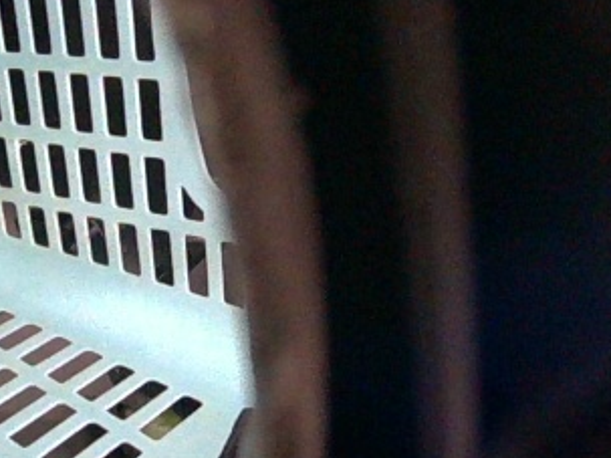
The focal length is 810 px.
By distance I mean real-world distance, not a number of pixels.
A straight line from the point at <73, 398> to the point at <61, 335> would be 3.6 centimetres long.
The z-distance from the camera to the point at <91, 7> is 26.0 centimetres.
The estimated depth of the point at <130, 57> from the camera is 26.2 centimetres.
The point at <73, 398> appears at a camera distance of 26.2 centimetres.
The distance from the camera to the point at <29, 132> is 29.2 centimetres.
